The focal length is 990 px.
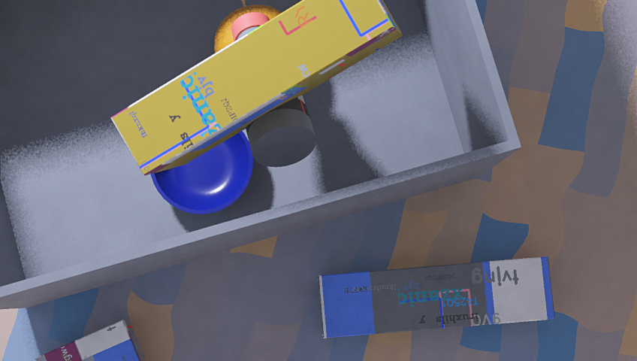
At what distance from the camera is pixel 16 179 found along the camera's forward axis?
2.638 feet

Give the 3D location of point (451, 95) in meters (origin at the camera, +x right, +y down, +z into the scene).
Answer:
(0.106, -0.068, 0.791)

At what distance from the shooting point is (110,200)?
0.802 metres

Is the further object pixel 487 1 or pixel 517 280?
pixel 487 1

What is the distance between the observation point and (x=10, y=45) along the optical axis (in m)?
0.816

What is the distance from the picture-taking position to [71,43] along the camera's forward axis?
0.816 meters

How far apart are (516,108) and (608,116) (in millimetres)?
76

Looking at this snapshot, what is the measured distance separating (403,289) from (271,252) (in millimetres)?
113

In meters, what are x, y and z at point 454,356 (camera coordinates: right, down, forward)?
(0.109, 0.141, 0.791)

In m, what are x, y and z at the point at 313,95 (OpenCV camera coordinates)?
(-0.004, -0.070, 0.812)

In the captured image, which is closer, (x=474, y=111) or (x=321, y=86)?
(x=474, y=111)

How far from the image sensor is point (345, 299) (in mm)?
759

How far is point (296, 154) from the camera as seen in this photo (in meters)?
0.684

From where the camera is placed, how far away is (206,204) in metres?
0.789

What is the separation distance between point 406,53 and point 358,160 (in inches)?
3.83

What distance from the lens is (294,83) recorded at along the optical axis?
594 millimetres

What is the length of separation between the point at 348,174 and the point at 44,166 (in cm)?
24.6

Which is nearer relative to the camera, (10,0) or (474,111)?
(474,111)

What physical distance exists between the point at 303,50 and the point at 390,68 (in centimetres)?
23.4

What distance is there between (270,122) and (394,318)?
7.71 inches

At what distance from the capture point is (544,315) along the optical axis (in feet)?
2.486
